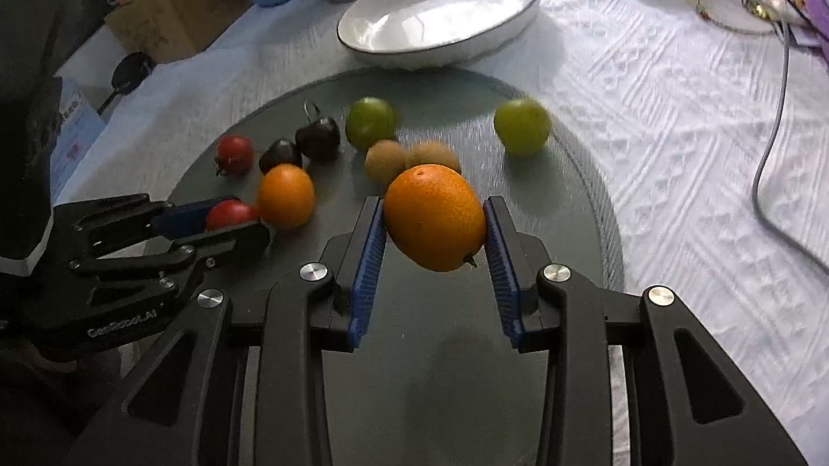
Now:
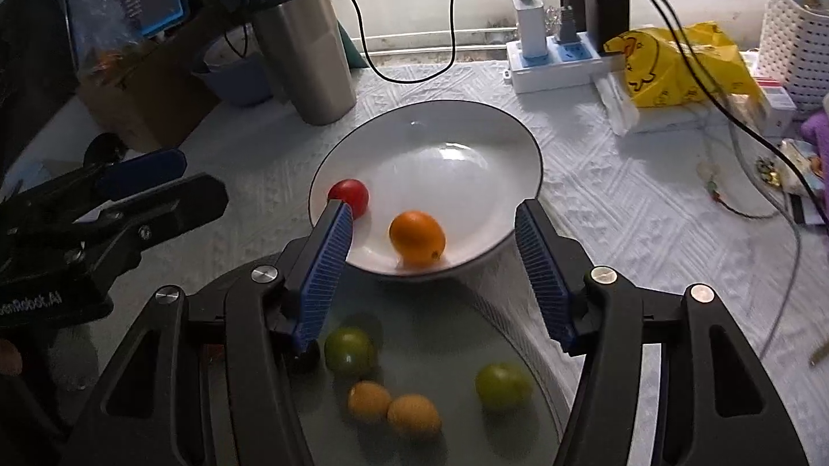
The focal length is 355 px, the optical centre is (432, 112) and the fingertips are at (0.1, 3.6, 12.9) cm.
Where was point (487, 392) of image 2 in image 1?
[506, 126]
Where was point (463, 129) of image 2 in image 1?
out of view
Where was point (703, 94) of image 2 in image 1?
out of view
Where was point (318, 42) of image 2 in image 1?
out of view
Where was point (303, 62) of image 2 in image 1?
out of view
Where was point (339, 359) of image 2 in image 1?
[357, 132]
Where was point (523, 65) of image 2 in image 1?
out of view
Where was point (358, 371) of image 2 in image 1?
[377, 133]
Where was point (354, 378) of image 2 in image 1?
[373, 142]
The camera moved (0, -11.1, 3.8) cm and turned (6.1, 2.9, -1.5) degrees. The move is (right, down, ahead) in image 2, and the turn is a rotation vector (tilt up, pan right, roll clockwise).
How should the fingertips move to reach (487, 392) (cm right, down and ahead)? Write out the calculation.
In image 1: (506, 126)
Lens distortion: too large to triangulate
Depth: about 13.1 cm
Right of the camera: about 2.7 cm
Down from the camera: about 13.6 cm
Offset = (right, down, depth) - fingertips = (2.7, 13.6, 13.1) - (0.1, 3.6, 12.9) = (2.6, 10.0, 0.2) cm
Is that point where the fingertips would close? no
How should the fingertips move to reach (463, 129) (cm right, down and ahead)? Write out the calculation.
In image 1: out of view, so can't triangulate
Depth: about 31.3 cm
Right of the camera = (x - centre x) * depth / focal length = (463 - 432) * 31.3 / 355 = 2.7 cm
Down from the camera = (y - centre y) * depth / focal length = (129 - 112) * 31.3 / 355 = 1.5 cm
Offset = (right, down, depth) - fingertips = (2.7, 1.5, 31.3) - (0.1, 3.6, 12.9) = (2.6, -2.1, 18.4) cm
Is that point where the fingertips would close? no
